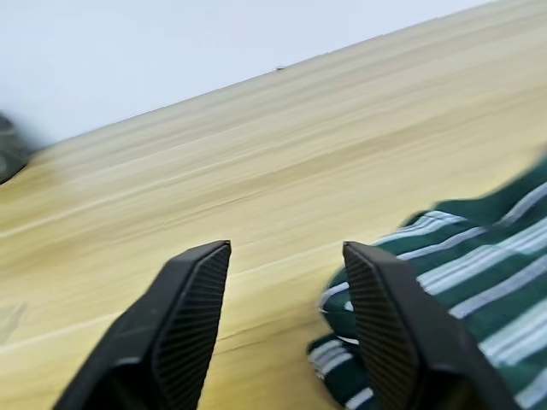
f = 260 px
Measured in 3D, the distance from the surface at (338, 302) to the surface at (40, 218) is 39.7 centimeters.
In this photo, of the surface at (40, 218) and the surface at (197, 364), the more distant one is the surface at (40, 218).
Measured from the camera, the surface at (27, 208) is 37.0 centimeters away.
